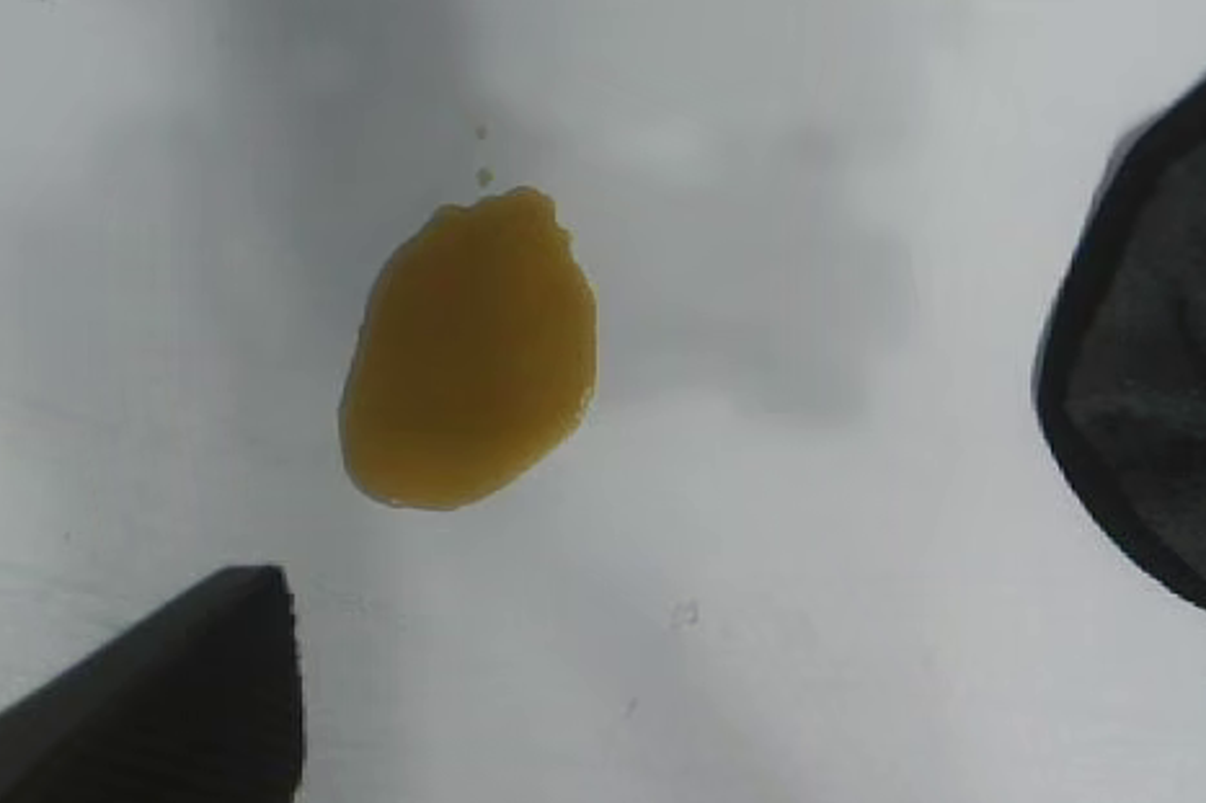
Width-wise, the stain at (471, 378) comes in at 5.1cm.
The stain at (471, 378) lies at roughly 28.3cm from the camera.
